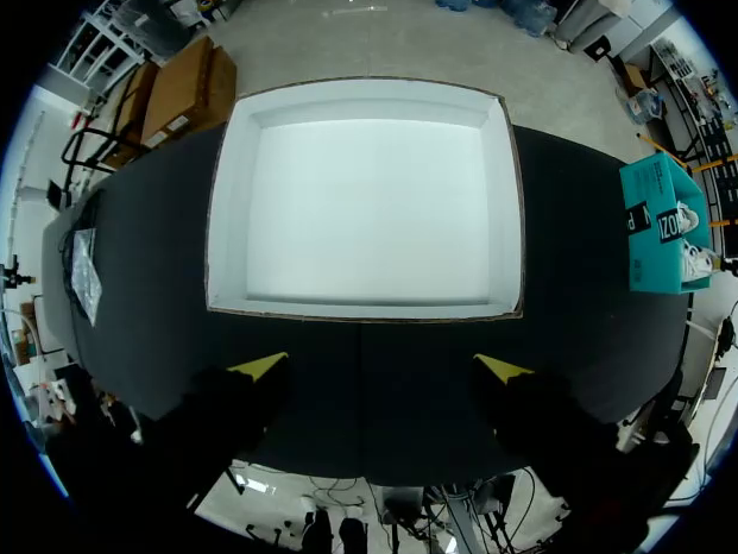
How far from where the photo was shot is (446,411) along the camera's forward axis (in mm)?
358

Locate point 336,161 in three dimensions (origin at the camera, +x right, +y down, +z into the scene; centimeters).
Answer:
(-4.9, -17.2, 34.4)

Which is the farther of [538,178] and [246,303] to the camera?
[538,178]

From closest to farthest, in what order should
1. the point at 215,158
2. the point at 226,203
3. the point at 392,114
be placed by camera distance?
1. the point at 226,203
2. the point at 392,114
3. the point at 215,158

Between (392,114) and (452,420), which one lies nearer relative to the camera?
(392,114)

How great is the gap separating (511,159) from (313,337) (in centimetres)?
36.3

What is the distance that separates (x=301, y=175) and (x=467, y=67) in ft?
4.83

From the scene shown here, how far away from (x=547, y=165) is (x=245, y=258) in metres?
0.53

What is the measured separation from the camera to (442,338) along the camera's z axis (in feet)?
1.16

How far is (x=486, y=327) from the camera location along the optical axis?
349 mm

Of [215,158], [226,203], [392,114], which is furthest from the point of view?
[215,158]

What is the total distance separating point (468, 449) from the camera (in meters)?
0.36

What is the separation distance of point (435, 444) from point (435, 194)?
1.371ft

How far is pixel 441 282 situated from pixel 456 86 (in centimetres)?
27.6

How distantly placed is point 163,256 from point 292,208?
0.30 meters

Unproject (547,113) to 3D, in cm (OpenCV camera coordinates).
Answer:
(109.9, -101.5, 100.5)

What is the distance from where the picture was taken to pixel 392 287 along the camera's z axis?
1.144 feet

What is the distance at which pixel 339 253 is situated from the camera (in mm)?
350

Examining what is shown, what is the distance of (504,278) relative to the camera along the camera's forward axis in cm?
28.7

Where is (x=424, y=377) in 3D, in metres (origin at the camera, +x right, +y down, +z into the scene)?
(0.085, 0.155, 0.357)

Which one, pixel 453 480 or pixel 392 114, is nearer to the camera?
pixel 392 114

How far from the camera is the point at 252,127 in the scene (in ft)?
1.02

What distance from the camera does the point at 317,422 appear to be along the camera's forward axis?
36.9 cm
